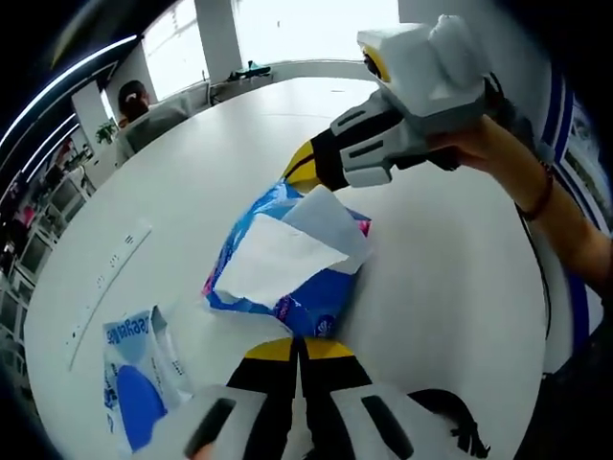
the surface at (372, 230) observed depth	8 in
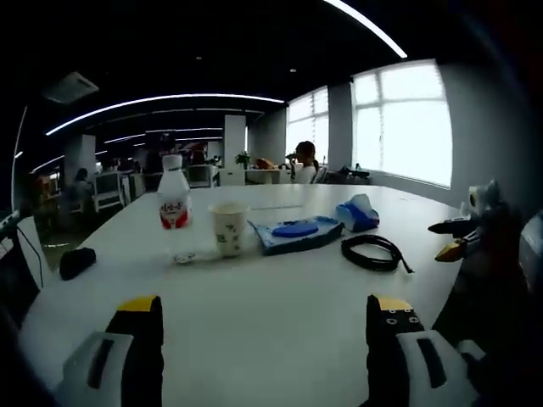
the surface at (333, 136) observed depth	125 in
